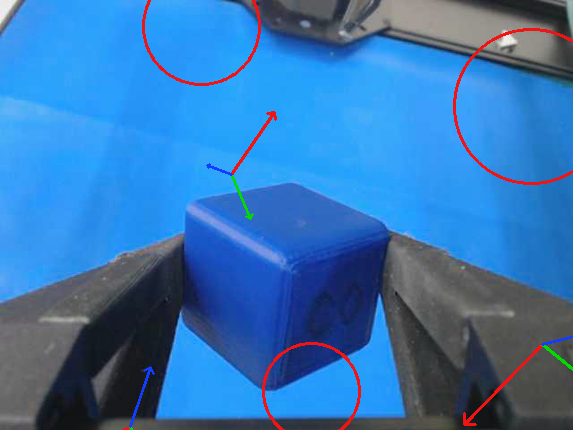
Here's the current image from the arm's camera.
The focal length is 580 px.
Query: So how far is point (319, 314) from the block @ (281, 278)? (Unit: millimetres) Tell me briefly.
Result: I get 17 millimetres.
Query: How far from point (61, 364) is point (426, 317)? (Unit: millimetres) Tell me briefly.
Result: Just about 63 millimetres.
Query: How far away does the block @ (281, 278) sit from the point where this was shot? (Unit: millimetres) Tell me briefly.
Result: Depth: 124 millimetres.
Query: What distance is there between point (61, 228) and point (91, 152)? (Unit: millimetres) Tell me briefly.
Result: About 86 millimetres.
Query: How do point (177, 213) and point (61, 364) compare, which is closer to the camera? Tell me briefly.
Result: Point (61, 364) is closer.
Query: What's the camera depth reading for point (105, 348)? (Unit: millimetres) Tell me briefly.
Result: The camera is 100 millimetres from point (105, 348).
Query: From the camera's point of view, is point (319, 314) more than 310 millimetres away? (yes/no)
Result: No
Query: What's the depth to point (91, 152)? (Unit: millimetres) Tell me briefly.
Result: Roughly 529 millimetres from the viewpoint.
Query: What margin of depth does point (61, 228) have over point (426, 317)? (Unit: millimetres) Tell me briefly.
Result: 371 millimetres, approximately.
